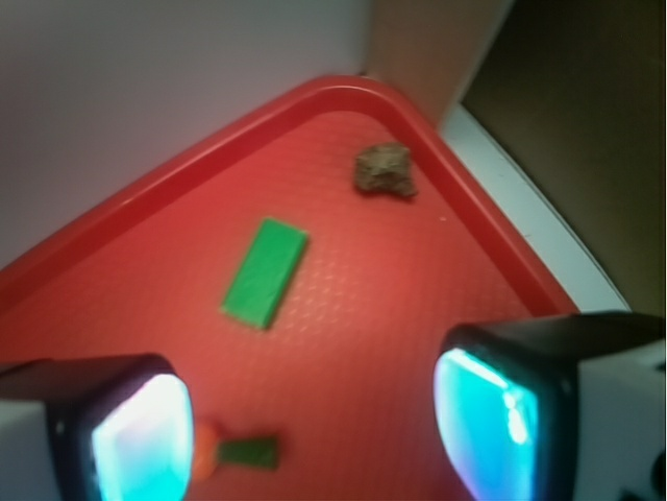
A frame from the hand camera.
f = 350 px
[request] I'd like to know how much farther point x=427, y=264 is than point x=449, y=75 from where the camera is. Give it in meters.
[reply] 0.033m
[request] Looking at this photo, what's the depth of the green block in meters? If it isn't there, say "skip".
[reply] 0.199m
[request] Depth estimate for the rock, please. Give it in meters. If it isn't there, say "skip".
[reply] 0.196m
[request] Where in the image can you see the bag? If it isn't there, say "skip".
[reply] skip
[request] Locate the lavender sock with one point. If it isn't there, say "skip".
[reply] skip
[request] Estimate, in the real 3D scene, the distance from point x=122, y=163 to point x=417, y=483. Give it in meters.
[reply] 0.251m
